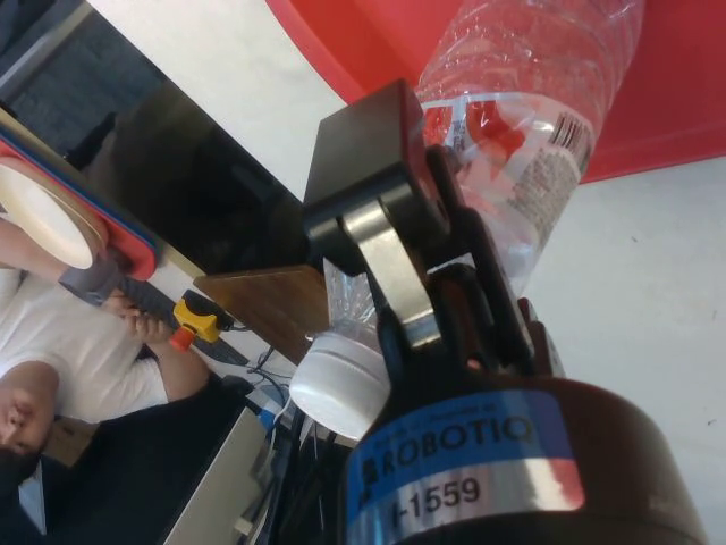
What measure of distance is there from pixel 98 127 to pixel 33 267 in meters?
0.40

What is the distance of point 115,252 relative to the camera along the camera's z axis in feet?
4.01

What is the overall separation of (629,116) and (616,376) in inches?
12.47

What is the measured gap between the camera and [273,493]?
104.9 centimetres

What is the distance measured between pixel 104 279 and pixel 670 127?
3.494 feet

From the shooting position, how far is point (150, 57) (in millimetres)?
554

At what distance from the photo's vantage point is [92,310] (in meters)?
1.57

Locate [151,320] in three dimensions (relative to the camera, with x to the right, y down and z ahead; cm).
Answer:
(-48.4, 8.0, 157.0)

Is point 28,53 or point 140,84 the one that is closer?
point 28,53

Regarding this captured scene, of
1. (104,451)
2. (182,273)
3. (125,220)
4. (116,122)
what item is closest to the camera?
(125,220)

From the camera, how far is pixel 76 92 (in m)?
2.55

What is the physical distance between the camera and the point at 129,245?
3.851 feet

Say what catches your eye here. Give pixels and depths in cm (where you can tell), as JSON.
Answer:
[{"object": "white shirt", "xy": [67, 352], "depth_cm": 154.2}, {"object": "bottle", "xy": [545, 56]}]

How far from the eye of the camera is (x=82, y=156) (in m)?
1.57

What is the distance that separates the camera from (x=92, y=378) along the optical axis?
1567mm

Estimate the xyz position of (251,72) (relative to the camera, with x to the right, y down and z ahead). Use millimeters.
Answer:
(-82, -155, 502)

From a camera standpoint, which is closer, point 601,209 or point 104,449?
point 601,209

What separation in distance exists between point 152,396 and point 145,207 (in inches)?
18.59
